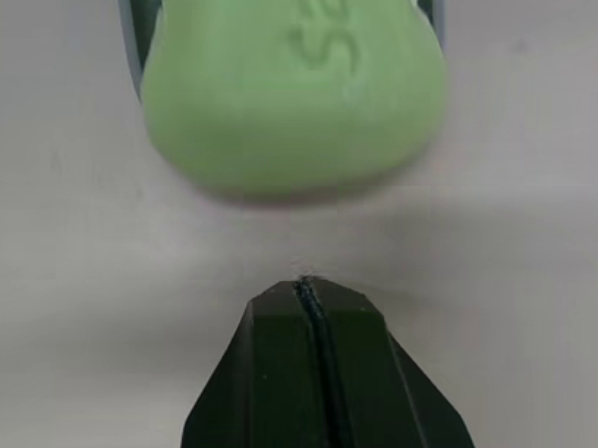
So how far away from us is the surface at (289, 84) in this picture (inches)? 3.2 in
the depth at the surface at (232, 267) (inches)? 4.2 in
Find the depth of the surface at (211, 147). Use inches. 3.5 in
